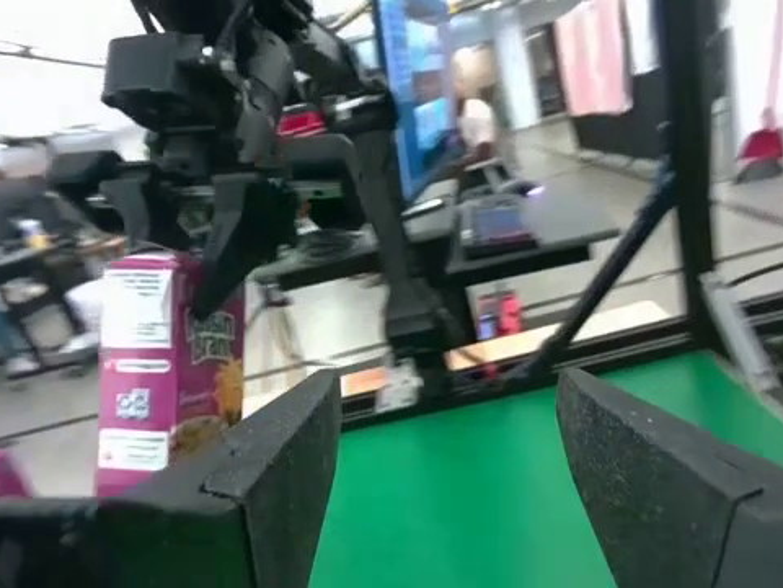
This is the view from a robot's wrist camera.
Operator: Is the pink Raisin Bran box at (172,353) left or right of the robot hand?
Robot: left
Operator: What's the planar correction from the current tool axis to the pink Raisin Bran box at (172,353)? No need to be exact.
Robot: left by 12 cm; down by 5 cm
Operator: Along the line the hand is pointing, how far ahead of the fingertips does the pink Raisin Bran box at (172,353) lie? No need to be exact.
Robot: about 13 cm
